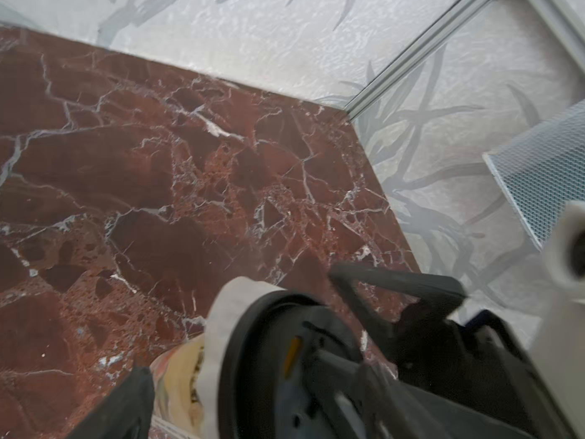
<question>What depth does the camera see the surface at x=507, y=216 at? Roughly is fine. Tell me briefly.</question>
<answer>It's about 25 inches away.</answer>
<question>in the picture how much farther away the surface at x=203, y=3 is than the surface at x=140, y=251
Roughly is fine. Tell me briefly.</question>
<answer>Depth difference is 4 inches.</answer>
<question>Can you measure the surface at x=303, y=265 to the surface at x=140, y=251? Roughly is fine. Tell me briefly.</question>
<answer>I get 9 inches.</answer>
<question>What's the range from the camera to the surface at x=125, y=58? Roughly is fine. Tell me briefly.</question>
<answer>The surface at x=125, y=58 sits about 14 inches away.</answer>
